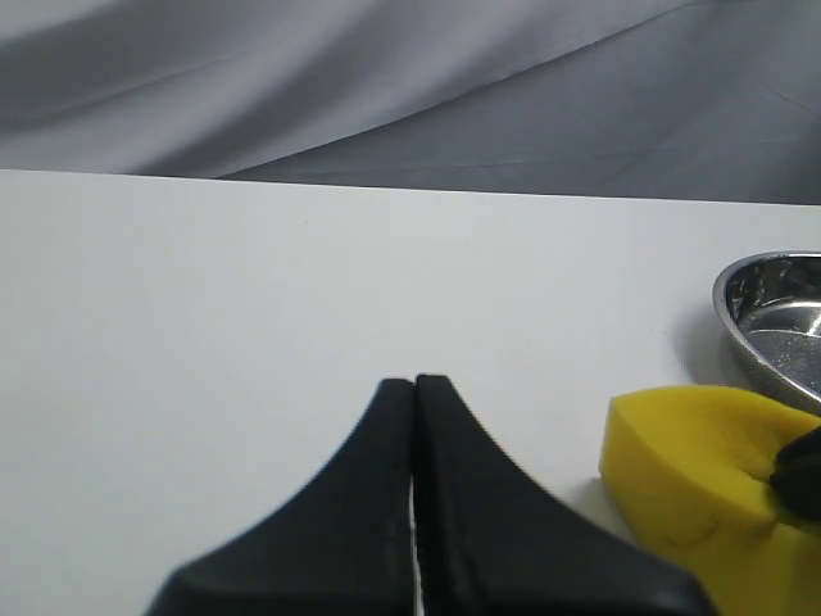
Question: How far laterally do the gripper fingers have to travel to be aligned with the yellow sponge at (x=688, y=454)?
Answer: right: 0.112 m

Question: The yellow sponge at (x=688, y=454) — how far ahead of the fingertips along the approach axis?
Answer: 0.116 m

